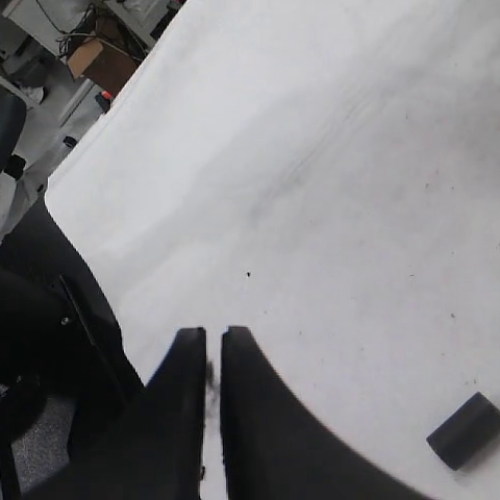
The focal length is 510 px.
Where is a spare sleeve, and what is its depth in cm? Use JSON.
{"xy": [468, 430], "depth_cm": 23.2}
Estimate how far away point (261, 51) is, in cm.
51.9
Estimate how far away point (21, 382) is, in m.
0.49
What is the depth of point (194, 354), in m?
0.10
